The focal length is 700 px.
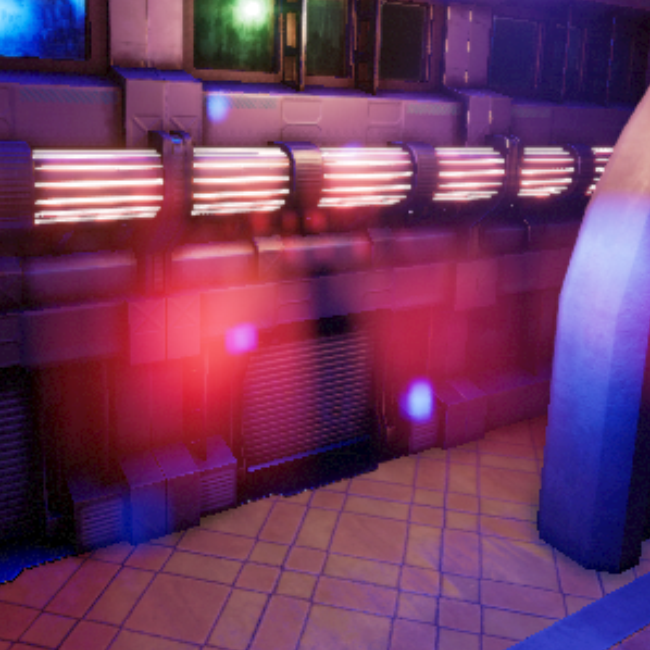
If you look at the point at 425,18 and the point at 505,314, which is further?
the point at 505,314

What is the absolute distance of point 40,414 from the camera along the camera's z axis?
8.07m

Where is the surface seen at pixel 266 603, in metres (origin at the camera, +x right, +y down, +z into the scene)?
(-0.64, 2.89, 7.87)

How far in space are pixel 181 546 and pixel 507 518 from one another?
13.8 ft

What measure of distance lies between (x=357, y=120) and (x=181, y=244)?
2812mm

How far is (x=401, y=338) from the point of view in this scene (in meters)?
10.7

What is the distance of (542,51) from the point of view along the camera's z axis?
11.1 metres

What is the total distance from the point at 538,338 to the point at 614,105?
4.33 metres

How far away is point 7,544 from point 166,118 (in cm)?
532

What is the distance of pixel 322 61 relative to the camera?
360 inches

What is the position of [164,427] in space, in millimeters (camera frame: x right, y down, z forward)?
(-2064, 1239, 9065)

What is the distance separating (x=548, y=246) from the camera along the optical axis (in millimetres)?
11996

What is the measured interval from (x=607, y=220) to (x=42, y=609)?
744cm

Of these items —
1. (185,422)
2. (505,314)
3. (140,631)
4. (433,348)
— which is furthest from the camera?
(505,314)

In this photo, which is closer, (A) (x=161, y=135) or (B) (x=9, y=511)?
(A) (x=161, y=135)

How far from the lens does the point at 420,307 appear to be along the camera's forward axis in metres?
10.4

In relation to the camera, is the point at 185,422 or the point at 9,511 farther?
the point at 185,422

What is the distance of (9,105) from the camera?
658 centimetres

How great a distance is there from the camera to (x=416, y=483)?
33.9 feet

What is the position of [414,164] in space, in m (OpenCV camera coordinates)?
(1.15, -2.13, 8.87)

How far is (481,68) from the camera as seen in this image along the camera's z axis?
33.9 ft

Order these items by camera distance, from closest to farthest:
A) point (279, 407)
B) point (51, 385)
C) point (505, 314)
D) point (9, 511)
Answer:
point (51, 385) → point (9, 511) → point (279, 407) → point (505, 314)

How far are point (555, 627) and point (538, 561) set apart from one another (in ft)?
3.60
